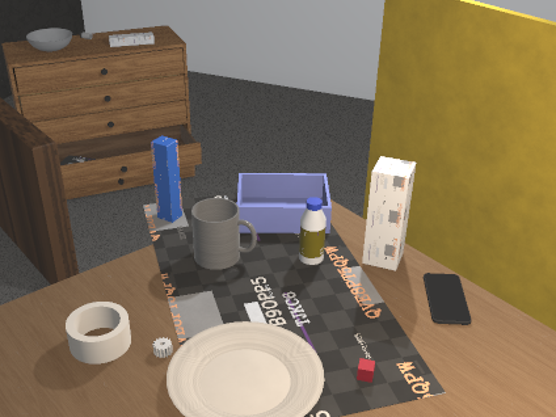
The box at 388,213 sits 128.8 cm from the camera.
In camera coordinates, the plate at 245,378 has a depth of 108.4 cm.
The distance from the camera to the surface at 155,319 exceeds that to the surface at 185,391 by 16.3 cm.
